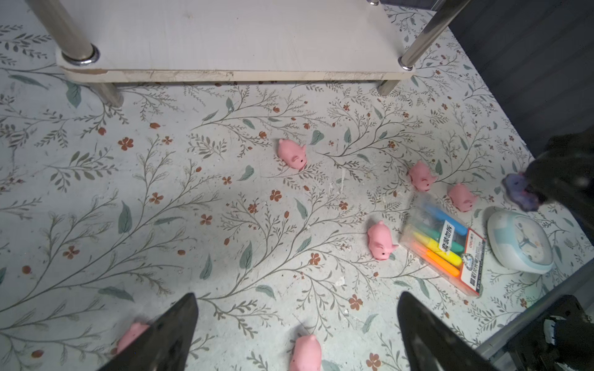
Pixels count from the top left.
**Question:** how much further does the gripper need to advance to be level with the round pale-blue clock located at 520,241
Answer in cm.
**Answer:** That'd be 20.2 cm.

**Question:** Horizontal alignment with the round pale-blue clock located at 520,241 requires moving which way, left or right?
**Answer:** Confirmed: right.

